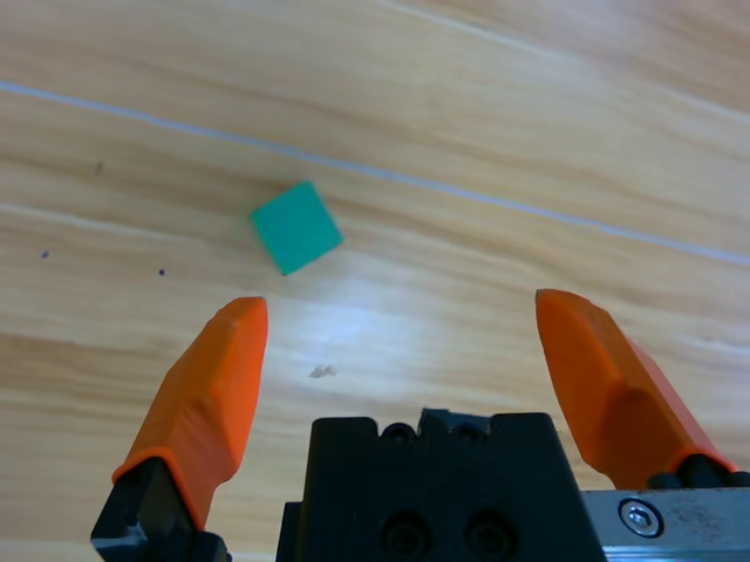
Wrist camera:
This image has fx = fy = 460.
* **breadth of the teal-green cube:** 4.0cm.
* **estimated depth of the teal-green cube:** 25.6cm.
